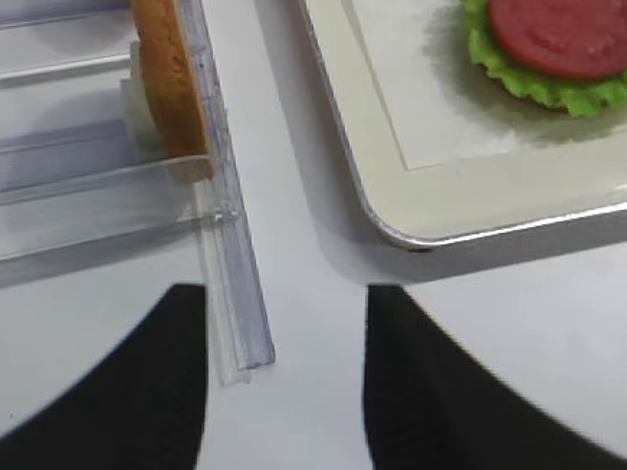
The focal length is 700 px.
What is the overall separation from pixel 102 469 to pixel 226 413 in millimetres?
247

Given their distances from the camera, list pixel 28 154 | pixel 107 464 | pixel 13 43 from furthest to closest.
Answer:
pixel 13 43
pixel 28 154
pixel 107 464

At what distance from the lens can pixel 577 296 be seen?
0.337 meters

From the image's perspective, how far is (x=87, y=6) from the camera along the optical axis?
1.304ft

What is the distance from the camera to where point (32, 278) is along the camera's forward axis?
327mm

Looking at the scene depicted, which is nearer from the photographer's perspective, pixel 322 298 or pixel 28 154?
pixel 322 298

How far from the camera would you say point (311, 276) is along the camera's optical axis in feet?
1.097

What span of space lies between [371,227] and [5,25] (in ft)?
0.784

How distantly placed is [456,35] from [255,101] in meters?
0.122

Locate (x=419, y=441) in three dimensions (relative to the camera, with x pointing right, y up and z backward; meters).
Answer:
(0.012, -0.024, -0.087)

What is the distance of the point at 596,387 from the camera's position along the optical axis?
0.319 m

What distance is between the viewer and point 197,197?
13.71 inches

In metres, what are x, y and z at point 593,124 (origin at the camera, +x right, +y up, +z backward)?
(0.147, 0.058, -0.374)

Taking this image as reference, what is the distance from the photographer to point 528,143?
368mm

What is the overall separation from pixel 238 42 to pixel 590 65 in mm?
186

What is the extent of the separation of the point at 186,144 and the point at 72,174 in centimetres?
9.3

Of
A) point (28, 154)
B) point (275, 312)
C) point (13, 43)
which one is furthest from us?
point (13, 43)

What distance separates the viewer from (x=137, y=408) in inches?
3.10

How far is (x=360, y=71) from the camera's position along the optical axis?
0.383 m

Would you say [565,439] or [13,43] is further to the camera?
[13,43]

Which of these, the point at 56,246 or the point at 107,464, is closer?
the point at 107,464

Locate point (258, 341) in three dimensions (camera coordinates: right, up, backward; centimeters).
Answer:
(-2.5, -4.7, -32.0)

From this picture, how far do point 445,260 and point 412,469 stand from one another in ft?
0.838
